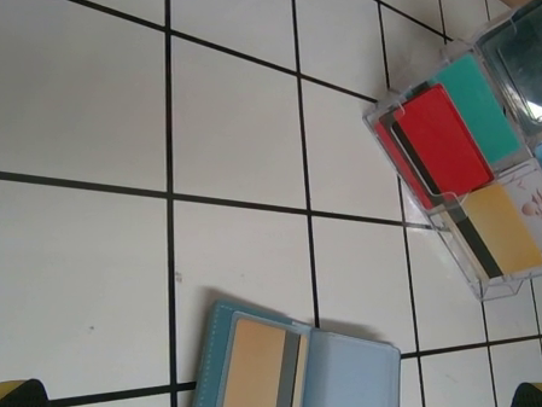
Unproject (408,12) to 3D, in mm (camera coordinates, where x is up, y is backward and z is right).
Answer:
(177, -452, 128)

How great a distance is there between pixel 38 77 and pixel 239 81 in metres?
0.12

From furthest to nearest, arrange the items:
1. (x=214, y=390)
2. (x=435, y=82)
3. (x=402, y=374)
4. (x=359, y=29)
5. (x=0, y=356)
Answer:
(x=359, y=29)
(x=435, y=82)
(x=402, y=374)
(x=214, y=390)
(x=0, y=356)

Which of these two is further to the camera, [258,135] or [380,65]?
[380,65]

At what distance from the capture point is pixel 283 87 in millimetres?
330

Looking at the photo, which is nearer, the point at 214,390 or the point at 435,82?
the point at 214,390

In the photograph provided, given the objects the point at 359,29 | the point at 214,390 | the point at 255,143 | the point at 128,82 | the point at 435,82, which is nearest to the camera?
the point at 214,390

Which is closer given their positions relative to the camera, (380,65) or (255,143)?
(255,143)

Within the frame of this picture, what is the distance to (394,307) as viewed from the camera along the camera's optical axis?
34.7 centimetres

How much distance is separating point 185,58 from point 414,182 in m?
0.20

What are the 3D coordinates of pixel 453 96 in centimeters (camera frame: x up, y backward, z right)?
(7.9, -35.7, 13.5)

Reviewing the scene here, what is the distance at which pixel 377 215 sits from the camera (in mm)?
359

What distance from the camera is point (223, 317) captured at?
0.830 feet

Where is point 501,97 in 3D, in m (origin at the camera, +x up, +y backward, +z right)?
(0.080, -0.364, 0.175)

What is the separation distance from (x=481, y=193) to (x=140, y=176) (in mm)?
268

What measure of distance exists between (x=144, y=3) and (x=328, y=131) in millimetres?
147

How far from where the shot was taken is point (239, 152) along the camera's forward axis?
0.966 ft

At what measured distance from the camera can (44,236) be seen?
21.6 cm

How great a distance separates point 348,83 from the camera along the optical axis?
1.225ft

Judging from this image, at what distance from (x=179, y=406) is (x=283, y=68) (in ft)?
0.74

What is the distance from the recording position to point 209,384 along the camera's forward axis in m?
0.24

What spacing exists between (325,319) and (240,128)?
133mm

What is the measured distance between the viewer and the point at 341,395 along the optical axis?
28.3cm
